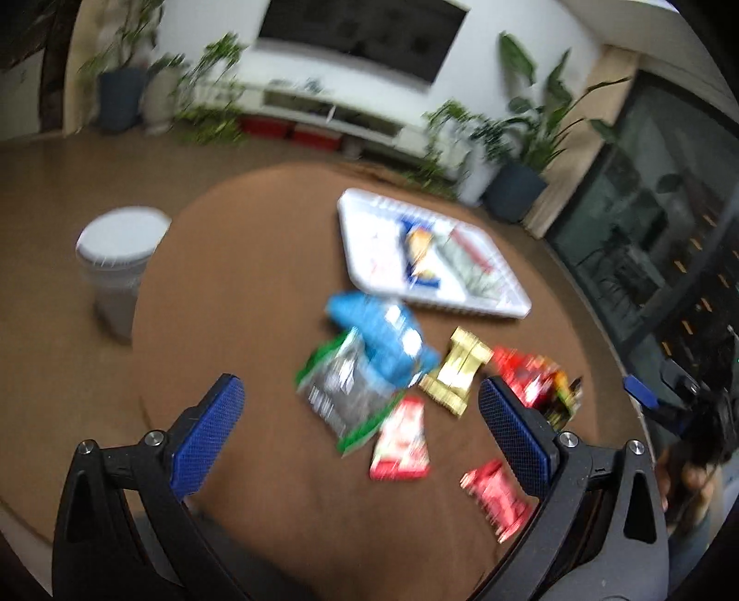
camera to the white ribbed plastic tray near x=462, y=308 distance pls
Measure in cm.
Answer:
39 cm.
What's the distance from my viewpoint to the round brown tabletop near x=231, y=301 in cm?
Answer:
29 cm.
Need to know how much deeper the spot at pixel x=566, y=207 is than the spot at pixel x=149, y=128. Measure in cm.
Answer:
97 cm.
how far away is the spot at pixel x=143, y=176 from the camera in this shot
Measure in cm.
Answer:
120 cm.
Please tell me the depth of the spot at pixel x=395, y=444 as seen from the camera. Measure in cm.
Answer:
23 cm.
